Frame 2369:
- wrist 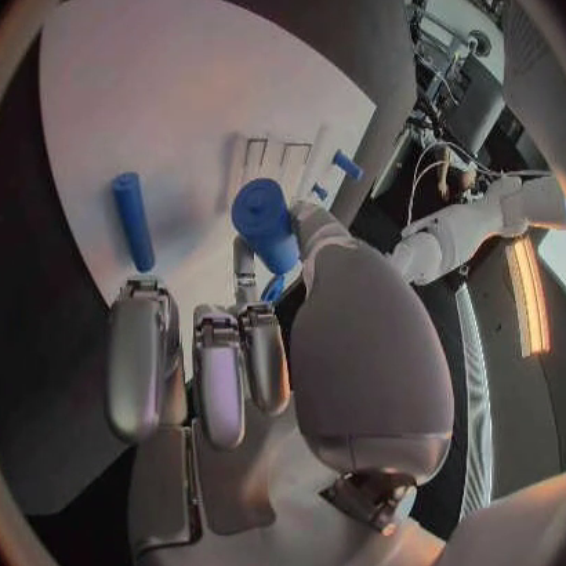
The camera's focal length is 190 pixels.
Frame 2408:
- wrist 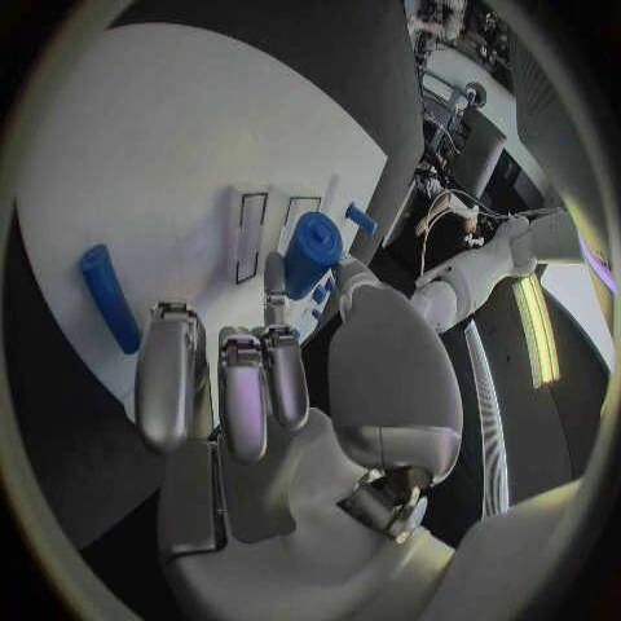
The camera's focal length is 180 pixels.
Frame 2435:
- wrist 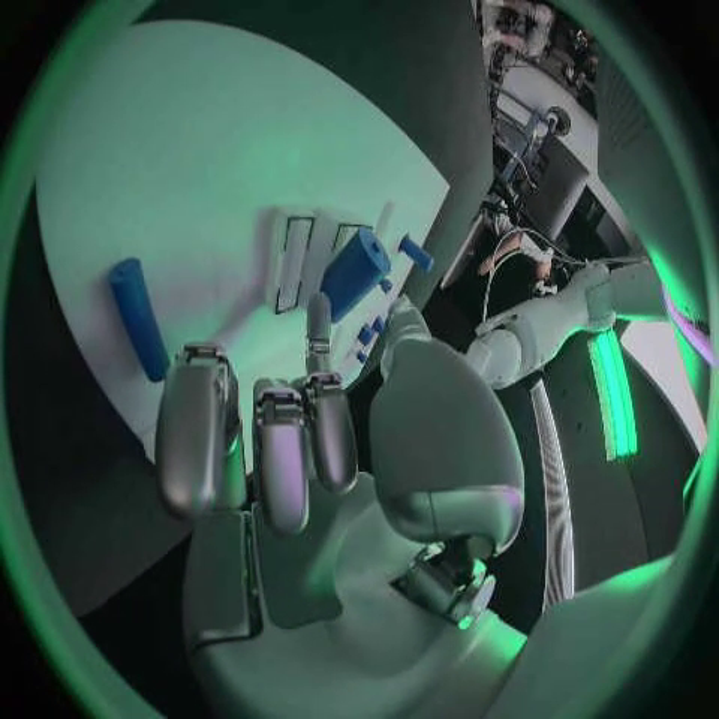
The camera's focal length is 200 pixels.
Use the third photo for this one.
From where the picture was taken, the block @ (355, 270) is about 12.0 centimetres away.
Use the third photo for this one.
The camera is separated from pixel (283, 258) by 10.6 centimetres.
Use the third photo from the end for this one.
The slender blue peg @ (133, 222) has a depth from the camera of 7.6 centimetres.
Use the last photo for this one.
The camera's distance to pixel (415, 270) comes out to 36.1 centimetres.
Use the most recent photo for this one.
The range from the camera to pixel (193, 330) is 9.3 centimetres.
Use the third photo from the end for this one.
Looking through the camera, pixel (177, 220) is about 11.7 centimetres away.
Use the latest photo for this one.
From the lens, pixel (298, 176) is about 9.1 centimetres away.
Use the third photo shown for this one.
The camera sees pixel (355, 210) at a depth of 14.2 centimetres.
